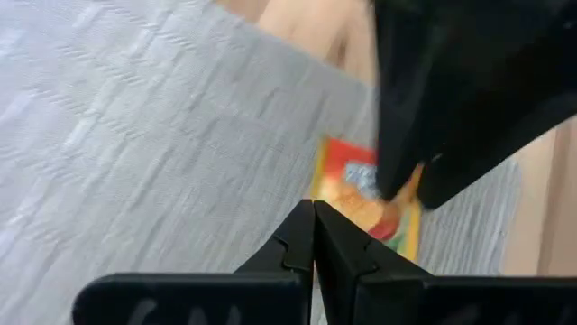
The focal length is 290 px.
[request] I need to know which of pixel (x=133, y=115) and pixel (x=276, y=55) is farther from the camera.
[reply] Pixel (x=276, y=55).
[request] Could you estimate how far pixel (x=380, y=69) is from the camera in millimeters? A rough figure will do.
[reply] 103 millimeters.
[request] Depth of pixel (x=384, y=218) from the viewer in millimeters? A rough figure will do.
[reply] 160 millimeters.
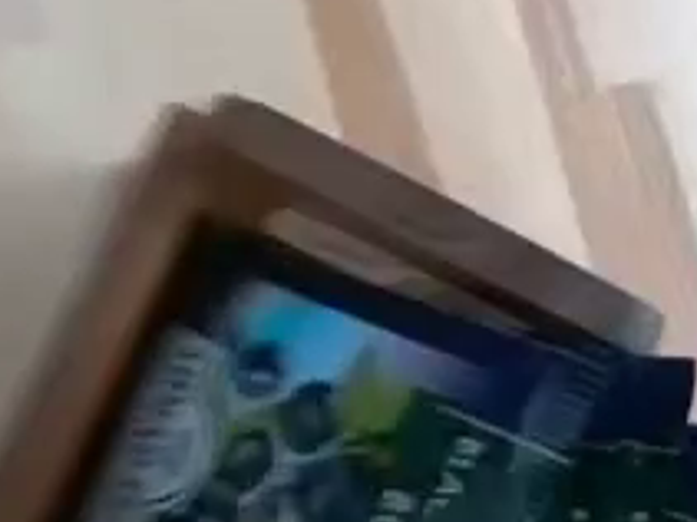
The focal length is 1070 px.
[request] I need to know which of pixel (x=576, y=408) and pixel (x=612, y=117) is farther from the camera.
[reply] Pixel (x=612, y=117).
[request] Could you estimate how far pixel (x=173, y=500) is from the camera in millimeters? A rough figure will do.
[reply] 159 millimeters.
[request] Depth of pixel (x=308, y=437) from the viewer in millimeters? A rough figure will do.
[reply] 152 millimeters.
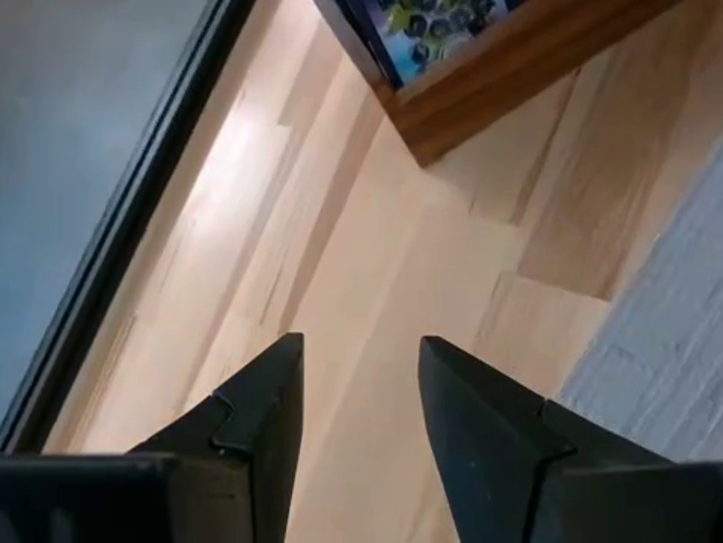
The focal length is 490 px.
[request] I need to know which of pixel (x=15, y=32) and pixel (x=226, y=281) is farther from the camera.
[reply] Pixel (x=15, y=32).
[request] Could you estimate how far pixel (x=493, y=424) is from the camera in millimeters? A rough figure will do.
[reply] 72 millimeters.
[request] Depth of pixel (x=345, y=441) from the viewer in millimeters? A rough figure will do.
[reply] 225 millimeters.
